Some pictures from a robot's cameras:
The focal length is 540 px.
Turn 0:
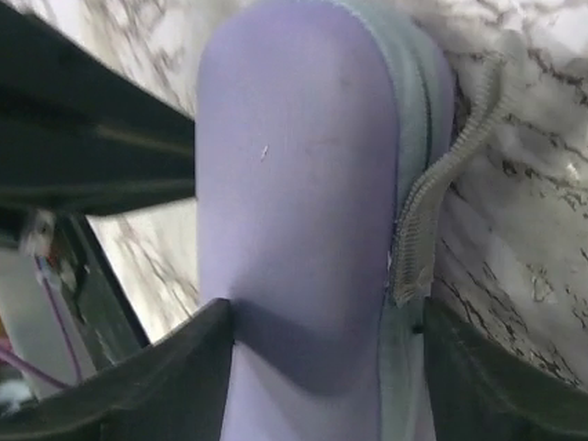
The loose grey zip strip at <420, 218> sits 126 millimetres from the camera.
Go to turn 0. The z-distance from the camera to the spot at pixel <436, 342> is 104 millimetres.
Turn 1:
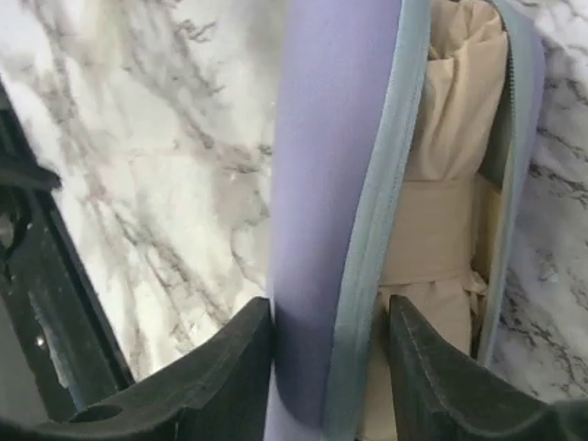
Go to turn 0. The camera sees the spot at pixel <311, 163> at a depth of 119 millimetres.
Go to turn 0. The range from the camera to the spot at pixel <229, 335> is 119 millimetres.
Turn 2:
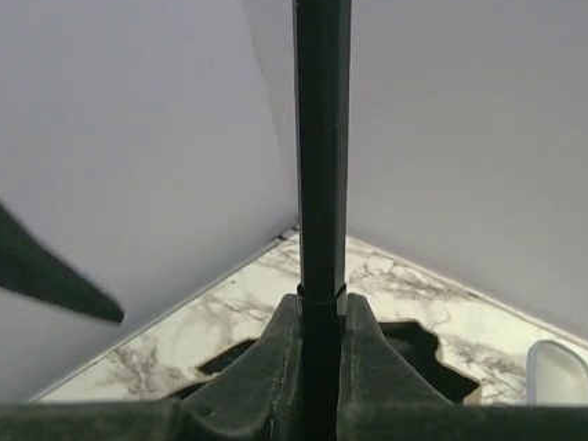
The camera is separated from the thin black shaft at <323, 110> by 86 millimetres.
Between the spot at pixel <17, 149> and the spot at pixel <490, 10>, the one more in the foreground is the spot at pixel <490, 10>.
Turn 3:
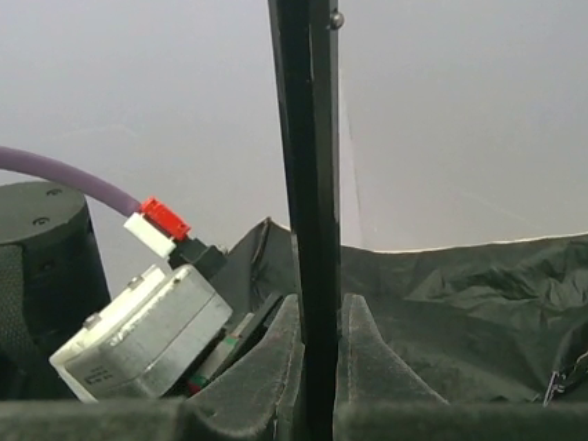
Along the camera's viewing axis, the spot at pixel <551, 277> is 493 millimetres out.
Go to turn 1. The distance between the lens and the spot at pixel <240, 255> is 282 millimetres.
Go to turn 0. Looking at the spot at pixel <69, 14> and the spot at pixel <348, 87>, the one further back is the spot at pixel <69, 14>.
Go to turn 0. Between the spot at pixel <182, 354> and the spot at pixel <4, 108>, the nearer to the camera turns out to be the spot at pixel <182, 354>.
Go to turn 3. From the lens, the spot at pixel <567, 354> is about 436 millimetres away.
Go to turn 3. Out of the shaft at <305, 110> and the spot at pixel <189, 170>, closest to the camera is the shaft at <305, 110>.
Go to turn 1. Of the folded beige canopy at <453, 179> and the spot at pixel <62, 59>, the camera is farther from the spot at pixel <62, 59>.
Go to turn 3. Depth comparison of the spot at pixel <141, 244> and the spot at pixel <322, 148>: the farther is the spot at pixel <141, 244>.
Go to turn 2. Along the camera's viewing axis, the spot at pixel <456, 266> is 702 millimetres out.
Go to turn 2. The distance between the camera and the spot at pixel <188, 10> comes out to 727 millimetres.
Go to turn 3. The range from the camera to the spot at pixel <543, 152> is 510 millimetres.
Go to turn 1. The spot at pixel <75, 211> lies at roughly 412 millimetres from the camera.
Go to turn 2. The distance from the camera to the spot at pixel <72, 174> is 696 millimetres.
